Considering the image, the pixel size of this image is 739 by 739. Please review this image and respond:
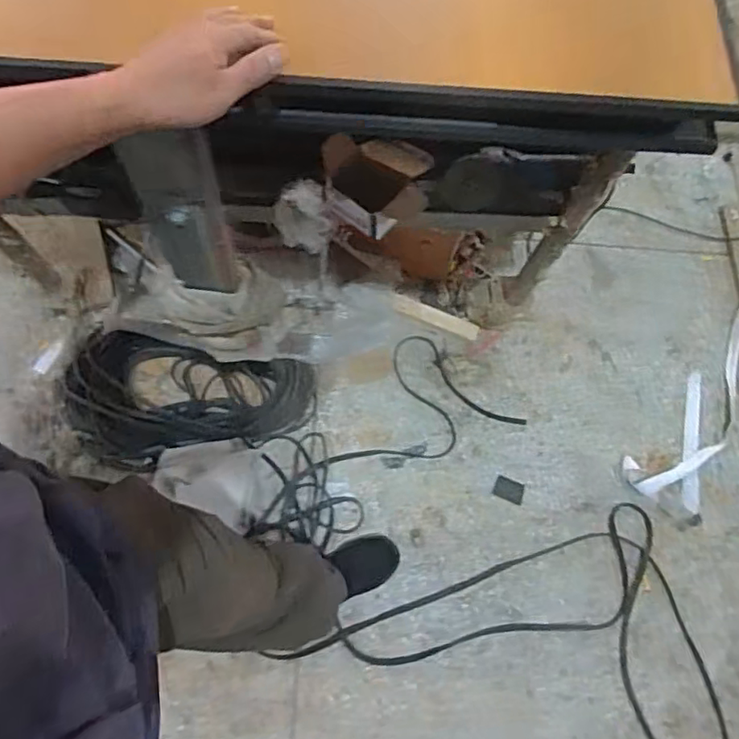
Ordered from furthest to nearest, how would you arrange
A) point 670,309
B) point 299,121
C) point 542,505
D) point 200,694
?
1. point 670,309
2. point 542,505
3. point 200,694
4. point 299,121

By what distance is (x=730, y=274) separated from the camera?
1.619m

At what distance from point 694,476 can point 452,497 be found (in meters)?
0.598

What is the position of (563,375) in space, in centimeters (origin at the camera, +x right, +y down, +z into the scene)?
(50.0, 1.4, 152.6)

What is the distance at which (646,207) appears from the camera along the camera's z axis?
1686 mm

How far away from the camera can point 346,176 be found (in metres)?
0.978

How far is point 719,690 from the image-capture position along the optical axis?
1.346 metres

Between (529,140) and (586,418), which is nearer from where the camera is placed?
(529,140)

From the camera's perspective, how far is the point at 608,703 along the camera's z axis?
132.2cm

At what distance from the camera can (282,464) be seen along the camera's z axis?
1.395 metres

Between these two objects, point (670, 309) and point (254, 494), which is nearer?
point (254, 494)

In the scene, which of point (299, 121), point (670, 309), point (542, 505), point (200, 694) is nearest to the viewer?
point (299, 121)

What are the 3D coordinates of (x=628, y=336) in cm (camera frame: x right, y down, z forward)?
(67.9, -8.9, 154.6)

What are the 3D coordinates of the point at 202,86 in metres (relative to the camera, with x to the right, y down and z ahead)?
(-0.129, -0.219, 0.451)

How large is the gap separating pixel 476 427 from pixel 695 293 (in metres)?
0.723

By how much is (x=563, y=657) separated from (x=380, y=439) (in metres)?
0.623

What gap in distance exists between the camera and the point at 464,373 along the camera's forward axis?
150.5 centimetres

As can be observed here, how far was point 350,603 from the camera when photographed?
133.7 cm

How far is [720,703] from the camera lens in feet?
4.395

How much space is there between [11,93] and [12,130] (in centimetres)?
2.3

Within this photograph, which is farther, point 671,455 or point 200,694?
point 671,455

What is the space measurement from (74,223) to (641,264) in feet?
4.965

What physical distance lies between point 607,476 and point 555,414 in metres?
0.187
